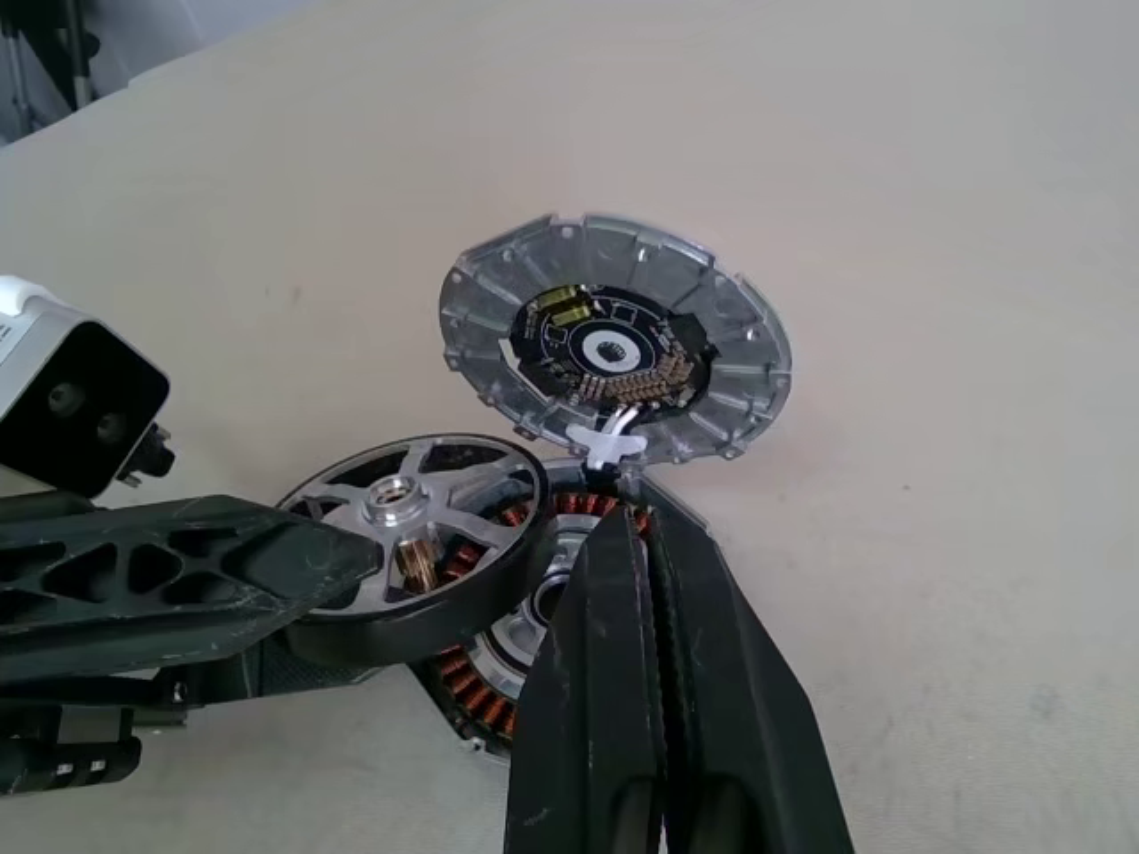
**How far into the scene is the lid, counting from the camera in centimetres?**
Roughly 16.4 centimetres

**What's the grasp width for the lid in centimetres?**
Roughly 8.4 centimetres

